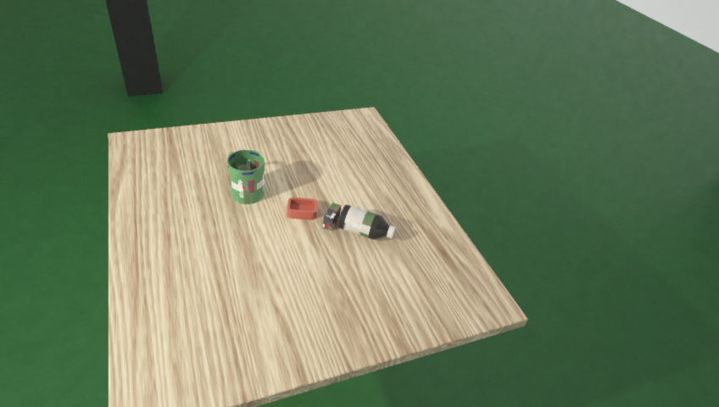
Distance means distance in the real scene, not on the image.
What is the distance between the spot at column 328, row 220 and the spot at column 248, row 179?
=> roughly 22.6 centimetres
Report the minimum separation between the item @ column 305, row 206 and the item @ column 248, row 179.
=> roughly 7.4 centimetres
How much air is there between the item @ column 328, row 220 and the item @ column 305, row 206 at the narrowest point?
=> roughly 3.0 centimetres
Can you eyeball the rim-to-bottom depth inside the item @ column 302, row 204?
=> roughly 1.8 centimetres
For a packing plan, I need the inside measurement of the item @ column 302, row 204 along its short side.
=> roughly 4.0 centimetres
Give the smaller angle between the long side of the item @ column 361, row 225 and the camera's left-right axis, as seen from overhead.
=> roughly 19 degrees
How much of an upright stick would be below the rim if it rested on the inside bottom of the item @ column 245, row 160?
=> roughly 10.5 centimetres
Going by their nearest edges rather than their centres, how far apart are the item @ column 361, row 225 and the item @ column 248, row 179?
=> roughly 22.5 centimetres
